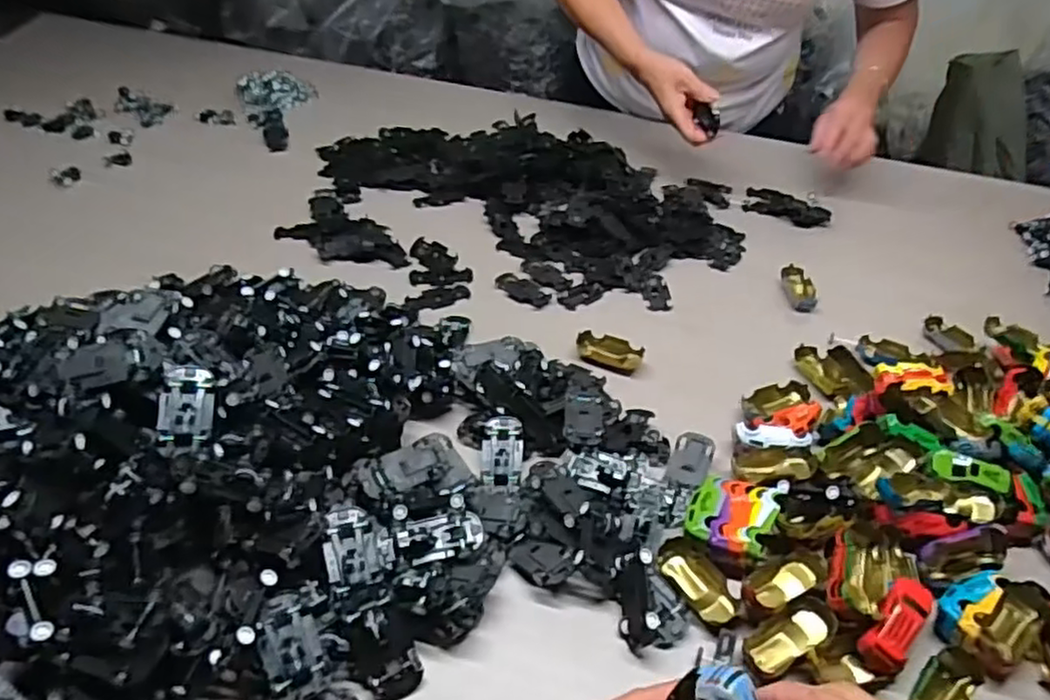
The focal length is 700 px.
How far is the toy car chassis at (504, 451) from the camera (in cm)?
54.6
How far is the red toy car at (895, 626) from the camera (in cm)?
44.6
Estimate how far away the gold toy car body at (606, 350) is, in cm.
65.6
